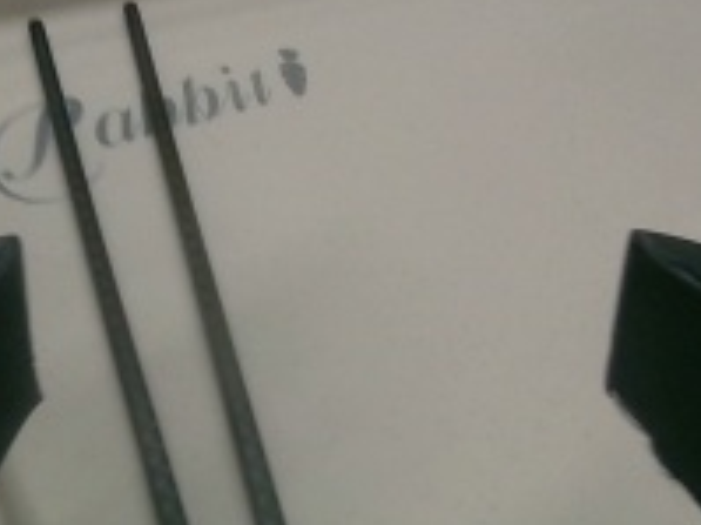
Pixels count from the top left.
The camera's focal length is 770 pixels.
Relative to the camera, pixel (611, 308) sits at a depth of 22 cm.
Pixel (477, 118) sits 25 cm from the camera.
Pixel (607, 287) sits 23 cm from the camera.
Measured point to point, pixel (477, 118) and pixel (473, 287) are 6 cm apart.
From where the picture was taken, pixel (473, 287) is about 21 cm away.
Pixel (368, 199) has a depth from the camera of 21 cm.
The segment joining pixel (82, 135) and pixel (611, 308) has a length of 15 cm.
